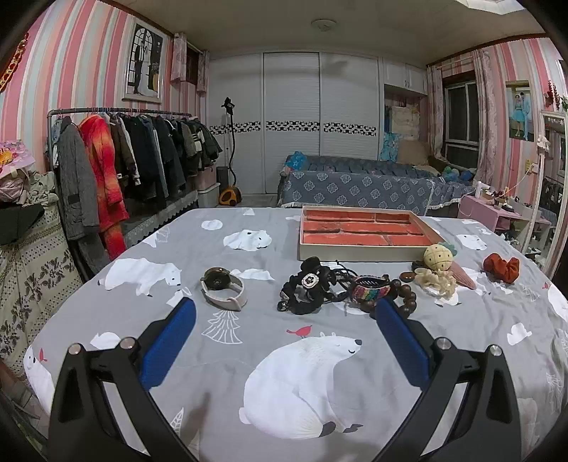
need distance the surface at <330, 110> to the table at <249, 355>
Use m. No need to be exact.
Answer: 3.65 metres
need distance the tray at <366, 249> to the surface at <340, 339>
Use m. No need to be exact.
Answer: 0.20 metres
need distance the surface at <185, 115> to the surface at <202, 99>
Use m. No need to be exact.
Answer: 1.23 metres
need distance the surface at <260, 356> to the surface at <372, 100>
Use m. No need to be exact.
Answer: 3.86 metres
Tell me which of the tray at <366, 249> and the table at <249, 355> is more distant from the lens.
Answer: the tray
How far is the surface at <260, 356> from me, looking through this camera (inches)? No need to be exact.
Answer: 8 inches
